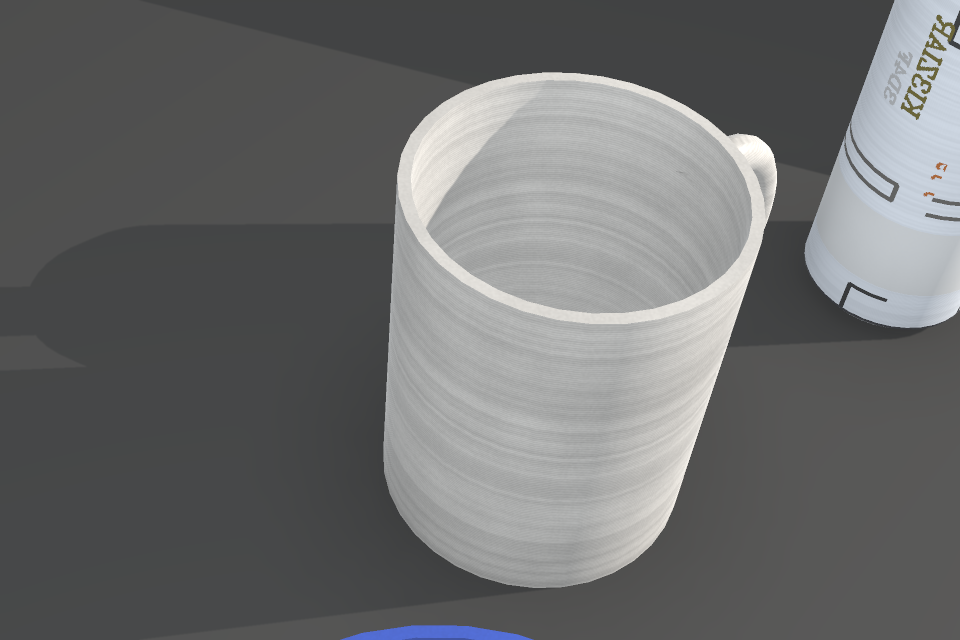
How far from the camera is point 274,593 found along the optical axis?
344 mm

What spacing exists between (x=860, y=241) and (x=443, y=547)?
0.515 feet

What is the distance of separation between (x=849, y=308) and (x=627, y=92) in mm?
132

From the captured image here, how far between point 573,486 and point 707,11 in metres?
0.277

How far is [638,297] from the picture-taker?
14.61 inches

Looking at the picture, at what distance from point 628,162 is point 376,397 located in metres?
0.103

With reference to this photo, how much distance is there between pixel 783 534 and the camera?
0.369 metres

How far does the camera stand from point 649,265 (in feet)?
1.184

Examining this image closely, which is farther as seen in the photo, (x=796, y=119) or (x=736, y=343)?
(x=796, y=119)

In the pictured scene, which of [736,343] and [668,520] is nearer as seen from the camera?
[668,520]

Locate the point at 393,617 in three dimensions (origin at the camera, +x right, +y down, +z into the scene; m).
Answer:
(-0.022, 0.075, 0.342)

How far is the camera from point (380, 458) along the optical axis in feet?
1.229

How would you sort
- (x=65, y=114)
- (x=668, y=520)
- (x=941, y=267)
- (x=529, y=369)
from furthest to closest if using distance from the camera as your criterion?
(x=65, y=114) → (x=941, y=267) → (x=668, y=520) → (x=529, y=369)

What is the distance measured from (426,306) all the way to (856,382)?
0.169 metres

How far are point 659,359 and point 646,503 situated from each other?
61 millimetres

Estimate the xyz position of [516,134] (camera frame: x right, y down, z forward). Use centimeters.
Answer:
(0.9, -4.7, 33.9)

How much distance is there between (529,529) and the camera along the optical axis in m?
0.332

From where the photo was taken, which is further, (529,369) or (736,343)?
(736,343)

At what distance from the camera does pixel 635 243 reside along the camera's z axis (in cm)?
36.0

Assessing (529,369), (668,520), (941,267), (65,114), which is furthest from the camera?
(65,114)

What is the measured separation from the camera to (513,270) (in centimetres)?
37.7

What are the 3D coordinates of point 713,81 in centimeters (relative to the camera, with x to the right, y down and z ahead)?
(8.7, -8.9, 50.3)

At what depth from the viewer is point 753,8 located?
53.7 centimetres
